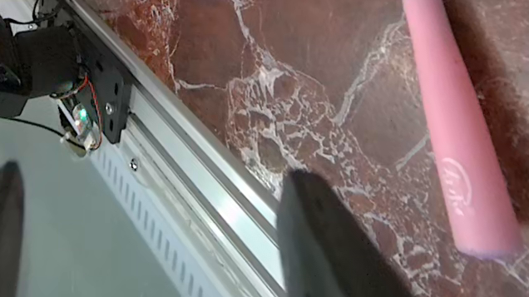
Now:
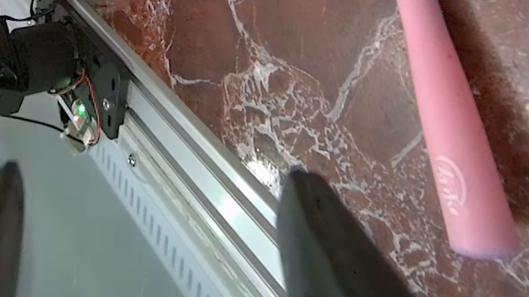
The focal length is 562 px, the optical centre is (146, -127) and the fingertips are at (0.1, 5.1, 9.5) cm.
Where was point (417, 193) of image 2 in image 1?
[421, 196]
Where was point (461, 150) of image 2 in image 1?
[466, 152]
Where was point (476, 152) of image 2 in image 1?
[481, 155]
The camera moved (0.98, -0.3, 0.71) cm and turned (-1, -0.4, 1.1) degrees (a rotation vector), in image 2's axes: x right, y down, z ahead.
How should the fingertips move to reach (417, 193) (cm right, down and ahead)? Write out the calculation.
Match in image 1: (421, 196)
Lens distortion: small
Without the rotation = (421, 196) rotated by (1, 0.4, -1.1) degrees = (429, 179)
Parallax in y = 179 − 193 = -14 px
Pixels from centre = 179 − (-127) = 306 px
Depth = (focal length × move down − pixels from centre × move ahead) ÷ parallax = (562 × (-0.3) − 306 × 0.71) ÷ (-14) = (-168.6 − 217.26) ÷ (-14) = -385.86 ÷ (-14) = 27.6 cm
Right of the camera ≈ 13.3 cm
Down from the camera ≈ 14.7 cm
From the fingertips = (right, down, depth) − fingertips = (13.3, 14.7, 27.6) − (0.1, 5.1, 9.5) = (13.2, 9.6, 18.1) cm
Would closing now pinch that exact spot? no
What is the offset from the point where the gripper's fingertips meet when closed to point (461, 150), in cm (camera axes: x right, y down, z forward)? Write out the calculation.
Match in image 1: (466, 152)
Lens distortion: small
Without the rotation = (466, 152) rotated by (1, 0.4, -1.1) degrees = (474, 135)
Parallax in y = 135 − 150 = -15 px
Pixels from centre = 135 − (-127) = 262 px
Depth = (focal length × move down − pixels from centre × move ahead) ÷ parallax = (562 × (-0.3) − 262 × 0.71) ÷ (-15) = (-168.6 − 186.02) ÷ (-15) = -354.62 ÷ (-15) = 23.6 cm
Right of the camera ≈ 13.2 cm
Down from the camera ≈ 10.9 cm
From the fingertips = (right, down, depth) − fingertips = (13.2, 10.9, 23.6) − (0.1, 5.1, 9.5) = (13.1, 5.8, 14.1) cm
Would closing now pinch that exact spot? no
